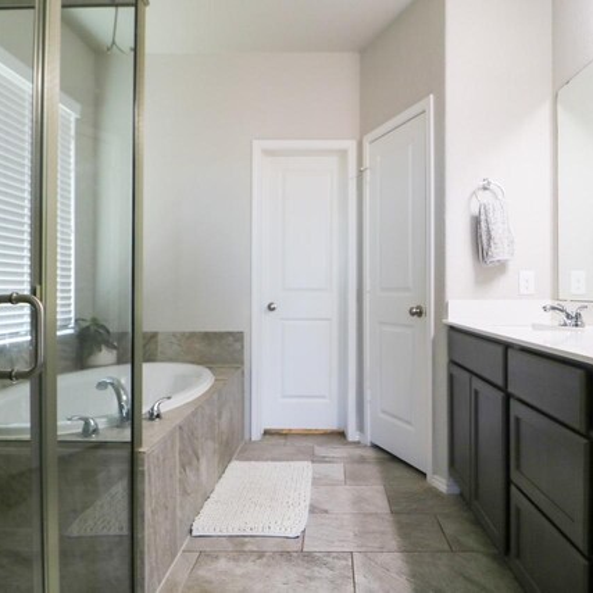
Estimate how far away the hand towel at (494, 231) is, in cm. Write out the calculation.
Endpoints: (489, 189), (497, 263)
True size ≈ 37.0 cm
Size in the image = √((497 - 489)² + (263 - 189)²) = 74 px
Focal length ≈ 380 px
Depth = focal length · true size / size in the image = 380 · 37.0 / 74 = 190.0 cm
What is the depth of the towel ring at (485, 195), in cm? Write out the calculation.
Endpoints: (469, 199), (506, 199)
True size ≈ 19.1 cm
Size in the image = 506 - 469 = 37 px
Depth = focal length · true size / size in the image = 380 · 19.1 / 37 = 196.2 cm
